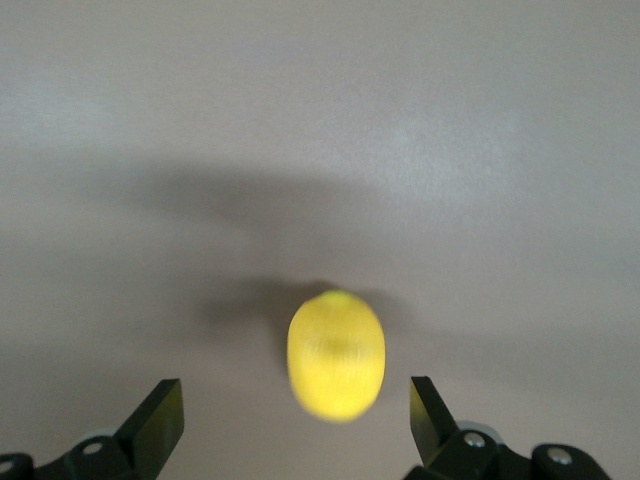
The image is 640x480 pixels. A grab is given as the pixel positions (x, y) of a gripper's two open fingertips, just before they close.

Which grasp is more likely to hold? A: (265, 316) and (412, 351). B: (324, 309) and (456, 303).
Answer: A

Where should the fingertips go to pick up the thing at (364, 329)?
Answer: [[272, 344], [401, 347]]

